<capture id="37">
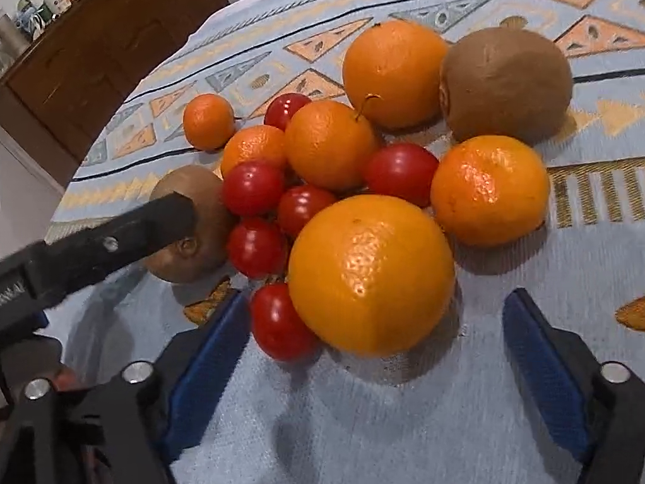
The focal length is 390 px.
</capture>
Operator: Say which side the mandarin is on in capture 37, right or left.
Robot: right
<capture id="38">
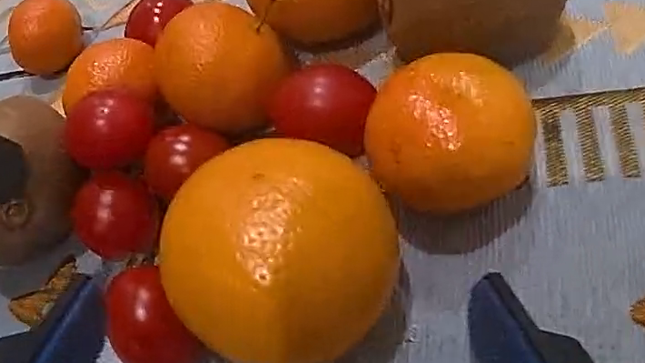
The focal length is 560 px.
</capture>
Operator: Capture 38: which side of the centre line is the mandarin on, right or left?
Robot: right
